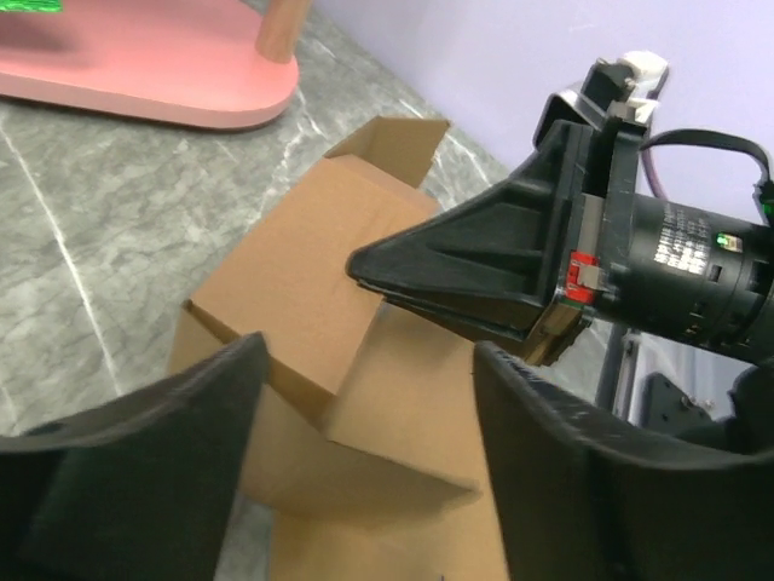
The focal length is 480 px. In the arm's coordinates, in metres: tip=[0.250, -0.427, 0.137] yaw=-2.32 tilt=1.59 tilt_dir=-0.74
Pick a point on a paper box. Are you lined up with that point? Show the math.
Paper box: at (315, 279)
Spot straight below the gripper: (334, 388)
Gap right in the picture ≈ -0.013 m
Gap up in the picture ≈ 0.045 m
Picture right, in the arm's axes = (cos(yaw), sin(yaw)) = (cos(-2.32), sin(-2.32)) = (-0.681, -0.732)
Picture up, in the arm's axes = (-sin(yaw), cos(yaw)) = (0.732, -0.681)
Move = gap right * picture right + gap up * picture up = -0.013 * (-0.681, -0.732) + 0.045 * (0.732, -0.681) = (0.042, -0.021) m
Target = tip + move = (0.250, -0.427) + (0.042, -0.021) = (0.292, -0.448) m
Distance to move = sqrt(0.042^2 + (-0.021)^2) = 0.047 m
Lined up (within 0.02 m)? 0.047 >= 0.02, so no
